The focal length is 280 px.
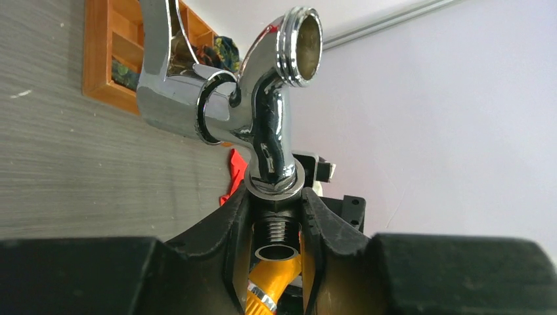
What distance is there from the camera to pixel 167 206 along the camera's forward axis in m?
0.473

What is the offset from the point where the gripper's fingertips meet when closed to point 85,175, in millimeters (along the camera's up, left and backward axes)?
(-3, 242, -207)

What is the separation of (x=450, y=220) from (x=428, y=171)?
0.445ft

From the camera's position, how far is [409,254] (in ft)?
0.109

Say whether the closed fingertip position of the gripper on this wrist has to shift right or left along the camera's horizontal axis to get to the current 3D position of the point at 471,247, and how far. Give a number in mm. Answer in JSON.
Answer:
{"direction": "right", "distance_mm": 26}

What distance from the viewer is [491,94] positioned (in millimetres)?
741

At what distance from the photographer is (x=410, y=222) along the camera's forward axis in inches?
30.10

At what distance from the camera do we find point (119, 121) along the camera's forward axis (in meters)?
0.422

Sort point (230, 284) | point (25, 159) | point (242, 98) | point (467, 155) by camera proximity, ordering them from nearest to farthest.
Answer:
point (230, 284) < point (242, 98) < point (25, 159) < point (467, 155)

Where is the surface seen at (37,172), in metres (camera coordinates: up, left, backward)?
(-0.015, 0.264, -0.308)

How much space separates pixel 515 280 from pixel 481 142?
2.840 feet

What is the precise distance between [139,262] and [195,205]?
1.731 feet

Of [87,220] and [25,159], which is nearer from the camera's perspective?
[25,159]

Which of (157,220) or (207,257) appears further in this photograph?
(157,220)

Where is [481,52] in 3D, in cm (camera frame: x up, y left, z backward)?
(29.0, -55.2, -76.3)

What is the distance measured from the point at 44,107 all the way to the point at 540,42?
3.443 feet

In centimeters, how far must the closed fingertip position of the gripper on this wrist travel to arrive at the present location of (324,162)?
18.5

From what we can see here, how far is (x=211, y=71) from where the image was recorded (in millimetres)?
119

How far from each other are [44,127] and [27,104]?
0.029 m

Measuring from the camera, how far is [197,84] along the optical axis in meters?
0.117

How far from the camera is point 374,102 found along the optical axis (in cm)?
84.6

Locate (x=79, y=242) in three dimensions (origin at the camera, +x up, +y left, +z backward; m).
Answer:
(-0.010, 0.024, -0.035)

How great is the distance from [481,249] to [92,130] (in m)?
0.444

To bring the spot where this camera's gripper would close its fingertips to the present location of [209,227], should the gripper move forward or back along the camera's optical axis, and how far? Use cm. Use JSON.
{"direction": "back", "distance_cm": 6.0}

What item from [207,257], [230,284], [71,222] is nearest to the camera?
[207,257]

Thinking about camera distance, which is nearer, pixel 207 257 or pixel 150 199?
pixel 207 257

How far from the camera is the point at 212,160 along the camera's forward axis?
2.042ft
